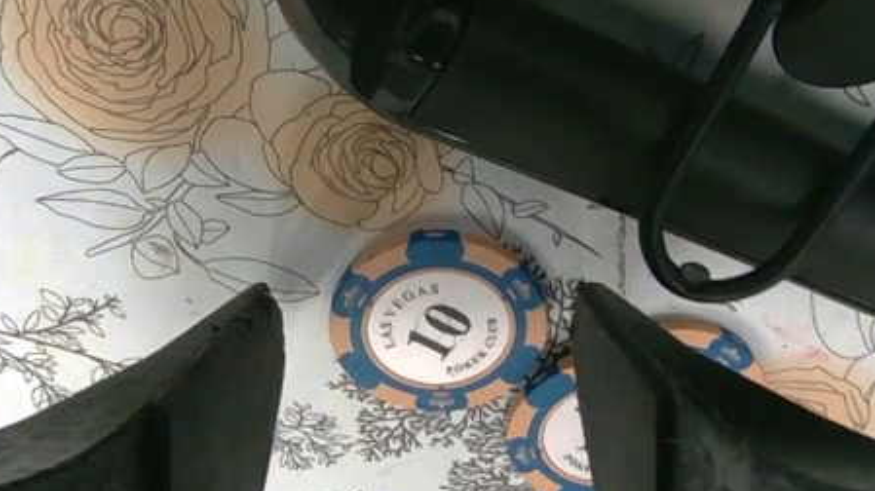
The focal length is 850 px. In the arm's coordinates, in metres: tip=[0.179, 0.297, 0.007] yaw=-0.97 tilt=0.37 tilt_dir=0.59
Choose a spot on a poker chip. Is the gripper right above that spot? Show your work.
Poker chip: at (437, 302)
Spot straight below the gripper: (426, 290)
Offset right in the picture ≈ 0.002 m
Offset up in the picture ≈ -0.003 m
Picture right, in the arm's axes = (cos(yaw), sin(yaw)) = (cos(-0.97), sin(-0.97)) = (0.565, -0.825)
Picture up, in the arm's axes = (-sin(yaw), cos(yaw)) = (0.825, 0.565)
Move = offset right · picture right + offset up · picture up = 0.002 · (0.565, -0.825) + (-0.003) · (0.825, 0.565) = (-0.001, -0.003) m
Goal = tip + move = (0.179, 0.297) + (-0.001, -0.003) = (0.178, 0.294) m
Distance to move = √((-0.001)² + (-0.003)²) = 0.003 m
Lined up (within 0.02 m)? 0.003 < 0.02, so yes
